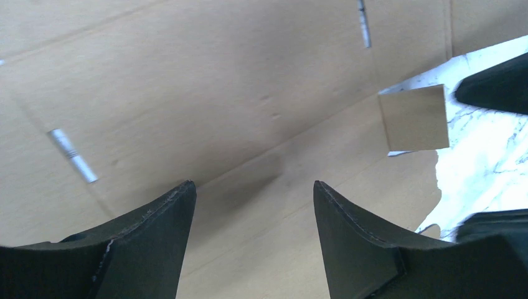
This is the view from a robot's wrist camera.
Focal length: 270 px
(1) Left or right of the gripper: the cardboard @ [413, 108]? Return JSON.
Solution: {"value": "right"}
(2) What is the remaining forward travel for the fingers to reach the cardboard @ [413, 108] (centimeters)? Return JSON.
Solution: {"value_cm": 5.9}
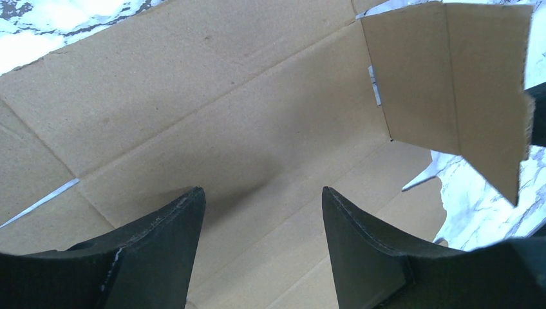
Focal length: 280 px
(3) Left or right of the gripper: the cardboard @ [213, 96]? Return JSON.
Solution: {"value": "left"}
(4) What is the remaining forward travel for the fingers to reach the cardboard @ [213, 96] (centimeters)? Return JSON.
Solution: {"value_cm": 3.5}
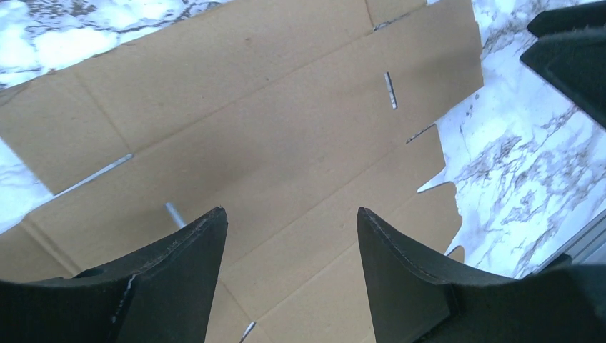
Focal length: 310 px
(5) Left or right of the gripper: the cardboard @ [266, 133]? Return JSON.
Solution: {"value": "left"}
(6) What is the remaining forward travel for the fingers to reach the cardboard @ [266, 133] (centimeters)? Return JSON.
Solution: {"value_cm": 6.5}
